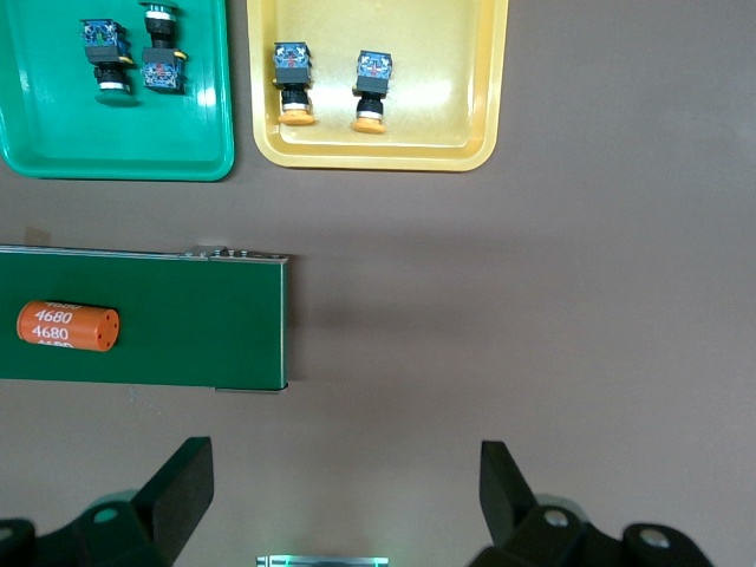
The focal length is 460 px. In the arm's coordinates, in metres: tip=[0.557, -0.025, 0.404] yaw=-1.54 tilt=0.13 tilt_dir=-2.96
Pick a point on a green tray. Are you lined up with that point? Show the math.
Green tray: at (203, 315)
Going straight down, the gripper lands at: (362, 254)
Error right in the picture ≈ -0.176 m
Error up in the picture ≈ -0.055 m
Picture right, in the arm's axes = (cos(yaw), sin(yaw)) = (cos(-1.54), sin(-1.54)) = (0.031, -1.000)
Picture up, in the arm's axes = (-sin(yaw), cos(yaw)) = (1.000, 0.031)
Move = error right × picture right + error up × picture up = -0.176 × (0.031, -1.000) + (-0.055) × (1.000, 0.031) = (-0.060, 0.174) m
Goal = tip + move = (0.557, -0.025) + (-0.060, 0.174) = (0.497, 0.149) m
Distance to move = √((-0.060)² + 0.174²) = 0.184 m
Lined up (within 0.02 m)? 0.184 ≥ 0.02, so no
